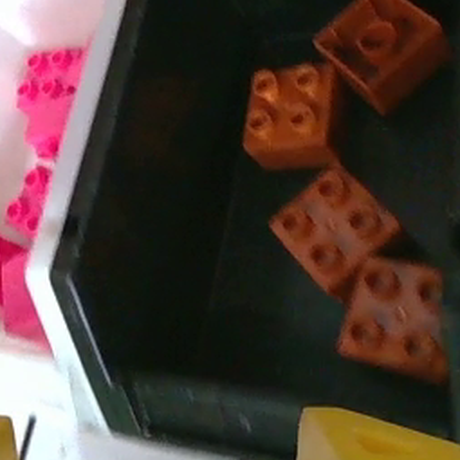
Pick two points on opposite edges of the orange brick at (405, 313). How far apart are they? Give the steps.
Actual size ≈ 3.1 cm
Edges: (389, 368), (420, 266)
Size in pixels = √((420 - 389)² + (368 - 266)²) = 107 px
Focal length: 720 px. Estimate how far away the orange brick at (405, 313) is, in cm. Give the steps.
Depth = focal length × actual size / size in pixels = 720 × 3.1 / 107 = 20.9 cm
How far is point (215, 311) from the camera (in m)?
0.263
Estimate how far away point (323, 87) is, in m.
0.251
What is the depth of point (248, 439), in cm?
20.4
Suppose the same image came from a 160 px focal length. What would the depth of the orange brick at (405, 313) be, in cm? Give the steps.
Depth = focal length × actual size / size in pixels = 160 × 3.1 / 107 = 4.6 cm
